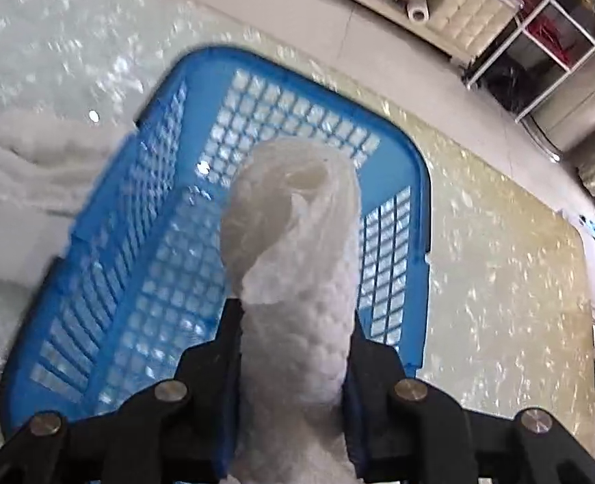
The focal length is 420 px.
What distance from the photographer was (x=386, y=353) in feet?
0.32

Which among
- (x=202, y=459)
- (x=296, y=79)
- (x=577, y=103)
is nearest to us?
(x=202, y=459)

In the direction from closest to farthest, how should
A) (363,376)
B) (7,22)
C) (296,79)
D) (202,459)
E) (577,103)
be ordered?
1. (202,459)
2. (363,376)
3. (296,79)
4. (7,22)
5. (577,103)

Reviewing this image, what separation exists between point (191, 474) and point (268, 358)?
3.2 centimetres

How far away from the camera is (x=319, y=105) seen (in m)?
0.24

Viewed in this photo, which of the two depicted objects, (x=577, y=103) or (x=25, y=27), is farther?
(x=577, y=103)

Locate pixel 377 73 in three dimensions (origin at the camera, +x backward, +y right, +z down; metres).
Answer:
(-1.298, 0.271, -0.554)

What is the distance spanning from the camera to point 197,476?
0.07m

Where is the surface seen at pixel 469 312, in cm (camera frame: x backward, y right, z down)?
(-34.9, 15.2, 6.5)

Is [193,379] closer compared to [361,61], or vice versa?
[193,379]

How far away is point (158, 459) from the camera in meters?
0.06

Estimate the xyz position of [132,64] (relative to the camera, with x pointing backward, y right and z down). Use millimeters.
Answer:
(-329, -147, -156)

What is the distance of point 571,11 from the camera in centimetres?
117.3

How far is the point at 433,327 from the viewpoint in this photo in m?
0.32

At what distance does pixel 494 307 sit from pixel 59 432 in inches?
14.99

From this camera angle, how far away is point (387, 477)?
2.81 inches

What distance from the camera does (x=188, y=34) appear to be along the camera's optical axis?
0.38 metres

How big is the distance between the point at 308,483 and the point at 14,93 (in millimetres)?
336

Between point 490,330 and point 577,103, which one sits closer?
point 490,330

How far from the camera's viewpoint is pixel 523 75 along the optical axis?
1606mm

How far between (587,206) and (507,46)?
88.0 centimetres

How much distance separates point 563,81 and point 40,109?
6.063ft

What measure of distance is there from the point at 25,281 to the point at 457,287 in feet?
1.11
